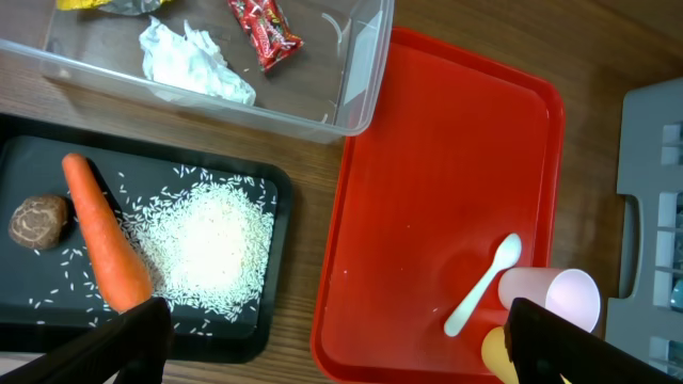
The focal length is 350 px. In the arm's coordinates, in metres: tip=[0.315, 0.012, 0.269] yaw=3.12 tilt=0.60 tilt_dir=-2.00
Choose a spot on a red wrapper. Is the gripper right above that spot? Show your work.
Red wrapper: at (265, 30)
Where the gripper would land: (271, 248)
Offset right in the picture ~ -0.015 m
Offset up in the picture ~ 0.222 m
Picture right, in the arm's axes = (cos(yaw), sin(yaw)) = (cos(3.12), sin(3.12)) = (-1.000, 0.022)
Picture up, in the arm's axes = (-sin(yaw), cos(yaw)) = (-0.022, -1.000)
Move = offset right * picture right + offset up * picture up = -0.015 * (-1.000, 0.022) + 0.222 * (-0.022, -1.000) = (0.010, -0.222) m
Target = tip + move = (0.315, 0.012) + (0.010, -0.222) = (0.325, -0.210) m
Distance to move = sqrt(0.010**2 + (-0.222)**2) = 0.222 m
Lined up (within 0.02 m)? 0.222 >= 0.02, so no
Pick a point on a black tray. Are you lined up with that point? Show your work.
Black tray: at (248, 333)
Where the gripper would land: (271, 248)
Offset right in the picture ~ -0.020 m
Offset up in the picture ~ -0.085 m
Picture right, in the arm's axes = (cos(yaw), sin(yaw)) = (cos(3.12), sin(3.12)) = (-1.000, 0.022)
Picture up, in the arm's axes = (-sin(yaw), cos(yaw)) = (-0.022, -1.000)
Move = offset right * picture right + offset up * picture up = -0.020 * (-1.000, 0.022) + (-0.085) * (-0.022, -1.000) = (0.022, 0.085) m
Target = tip + move = (0.315, 0.012) + (0.022, 0.085) = (0.337, 0.097) m
Distance to move = sqrt(0.022**2 + 0.085**2) = 0.088 m
Lined up (within 0.02 m)? 0.088 >= 0.02, so no
